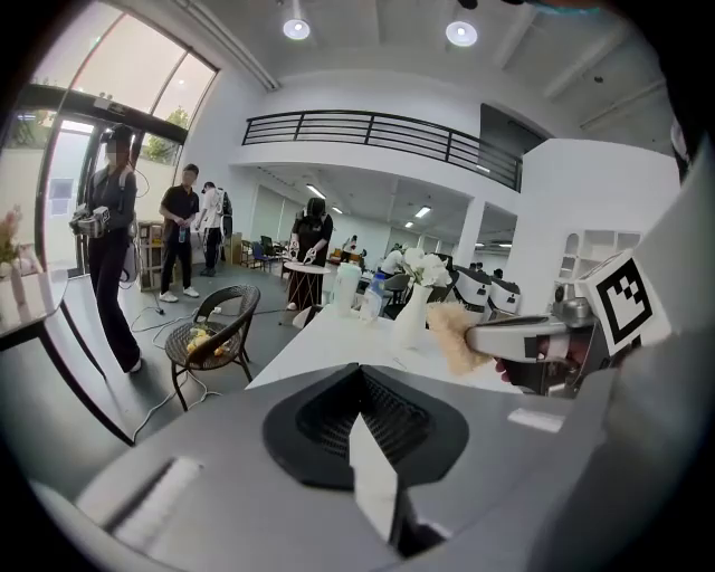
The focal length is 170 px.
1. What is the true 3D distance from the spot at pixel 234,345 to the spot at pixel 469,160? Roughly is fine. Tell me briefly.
Close to 4.4 m.
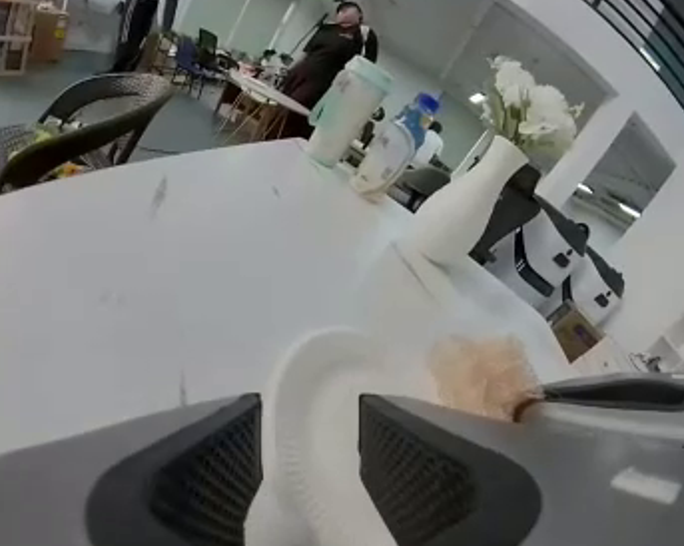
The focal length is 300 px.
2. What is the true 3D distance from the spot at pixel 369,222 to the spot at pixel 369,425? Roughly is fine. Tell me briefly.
Close to 0.4 m.
